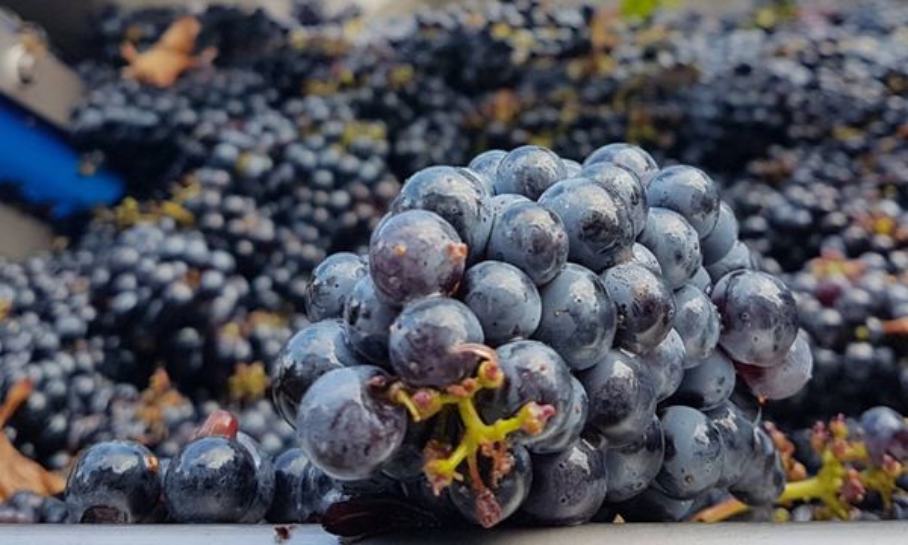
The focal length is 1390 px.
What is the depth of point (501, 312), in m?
0.199
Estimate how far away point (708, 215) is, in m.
0.239
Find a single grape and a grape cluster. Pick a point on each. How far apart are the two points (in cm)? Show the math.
Single grape: at (350, 423), depth ≈ 19.0 cm
Grape cluster: at (547, 344), depth ≈ 20.5 cm
Difference across the image ≈ 3.0 cm
Depth difference = 20.5 − 19.0 = 1.5 cm
Distance = √(difference across the image² + depth difference²) = √(3.0² + 1.5²) = 3.4 cm
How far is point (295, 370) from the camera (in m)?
0.208
